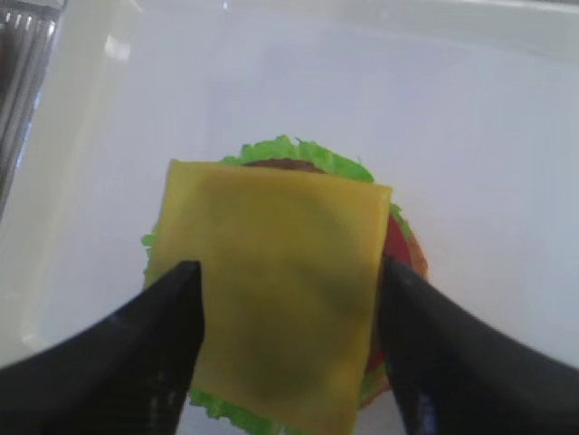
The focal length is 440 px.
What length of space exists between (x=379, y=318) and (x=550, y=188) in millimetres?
90

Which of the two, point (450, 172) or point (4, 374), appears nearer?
point (4, 374)

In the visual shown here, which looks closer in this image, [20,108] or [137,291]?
[137,291]

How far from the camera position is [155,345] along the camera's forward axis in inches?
3.49

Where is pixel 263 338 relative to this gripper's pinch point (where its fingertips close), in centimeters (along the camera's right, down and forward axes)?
(-0.9, 1.2, 2.8)

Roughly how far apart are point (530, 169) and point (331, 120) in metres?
0.084

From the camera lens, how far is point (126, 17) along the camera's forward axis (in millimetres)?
258

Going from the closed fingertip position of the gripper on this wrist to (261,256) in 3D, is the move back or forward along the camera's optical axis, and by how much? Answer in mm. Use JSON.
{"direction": "forward", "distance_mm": 31}

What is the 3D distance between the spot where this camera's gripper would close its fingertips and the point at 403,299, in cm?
3.3

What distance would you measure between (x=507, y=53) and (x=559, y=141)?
1.58 inches

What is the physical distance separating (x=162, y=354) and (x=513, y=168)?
0.474ft

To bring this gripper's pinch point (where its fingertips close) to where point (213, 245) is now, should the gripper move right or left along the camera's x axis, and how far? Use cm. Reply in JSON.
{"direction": "left", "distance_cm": 2.8}

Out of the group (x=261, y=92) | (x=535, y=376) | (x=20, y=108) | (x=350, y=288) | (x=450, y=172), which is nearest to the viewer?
(x=535, y=376)

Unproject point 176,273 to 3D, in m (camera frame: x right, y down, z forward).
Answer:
(-0.028, 0.017, 0.109)

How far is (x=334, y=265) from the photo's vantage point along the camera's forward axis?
142mm

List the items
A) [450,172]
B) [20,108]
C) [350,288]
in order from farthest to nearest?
[20,108] → [450,172] → [350,288]

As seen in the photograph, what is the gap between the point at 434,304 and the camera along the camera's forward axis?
0.092m

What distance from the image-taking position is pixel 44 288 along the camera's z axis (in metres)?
0.258

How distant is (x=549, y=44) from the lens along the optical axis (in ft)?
0.562

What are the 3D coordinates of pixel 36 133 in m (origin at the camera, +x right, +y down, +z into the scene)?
(-0.139, -0.038, 0.242)

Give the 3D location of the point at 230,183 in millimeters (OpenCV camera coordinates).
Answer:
(-22, -7, 159)

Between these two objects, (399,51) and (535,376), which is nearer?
(535,376)

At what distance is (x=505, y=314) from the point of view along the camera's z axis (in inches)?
6.57

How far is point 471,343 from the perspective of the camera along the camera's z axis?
0.249 feet

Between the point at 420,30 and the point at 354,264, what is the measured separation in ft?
0.370

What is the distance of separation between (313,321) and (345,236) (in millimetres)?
29

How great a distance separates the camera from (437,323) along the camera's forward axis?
0.277 ft
